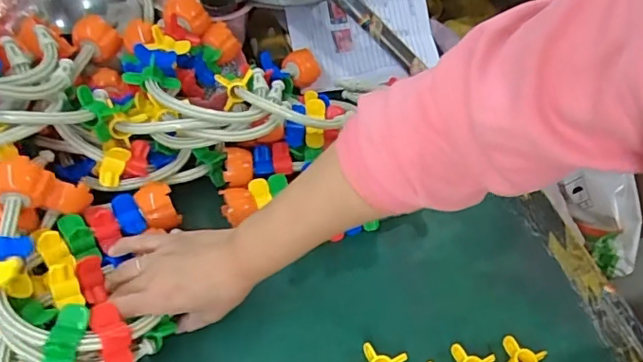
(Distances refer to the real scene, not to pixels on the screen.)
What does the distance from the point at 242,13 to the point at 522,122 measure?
0.50m

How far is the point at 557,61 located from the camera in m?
0.25

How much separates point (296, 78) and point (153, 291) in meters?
0.34

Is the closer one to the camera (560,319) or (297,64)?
(560,319)

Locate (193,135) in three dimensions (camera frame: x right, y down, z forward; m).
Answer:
(-0.123, -0.044, 0.543)

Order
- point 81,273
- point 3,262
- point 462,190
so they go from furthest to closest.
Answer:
point 81,273, point 3,262, point 462,190

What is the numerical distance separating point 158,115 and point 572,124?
1.407ft

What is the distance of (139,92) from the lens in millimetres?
571

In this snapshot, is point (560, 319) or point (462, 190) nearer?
point (462, 190)

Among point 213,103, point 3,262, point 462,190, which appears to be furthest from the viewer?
point 213,103

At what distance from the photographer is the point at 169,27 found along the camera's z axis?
1.964 feet

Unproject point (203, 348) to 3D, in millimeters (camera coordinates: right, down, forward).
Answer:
(-105, 153, 498)

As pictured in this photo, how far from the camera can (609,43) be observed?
0.23 m

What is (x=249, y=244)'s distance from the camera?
1.436 feet

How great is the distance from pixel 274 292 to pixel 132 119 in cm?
22.8

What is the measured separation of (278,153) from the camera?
604mm

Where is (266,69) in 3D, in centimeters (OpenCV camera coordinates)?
(-6.1, -13.2, 64.5)

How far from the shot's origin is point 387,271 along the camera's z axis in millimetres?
556

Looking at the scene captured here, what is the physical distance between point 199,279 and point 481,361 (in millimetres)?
265

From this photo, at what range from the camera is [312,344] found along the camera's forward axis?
50.2cm

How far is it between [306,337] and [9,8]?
0.49 meters

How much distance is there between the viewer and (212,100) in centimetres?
62.8

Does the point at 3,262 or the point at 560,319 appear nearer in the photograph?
the point at 3,262
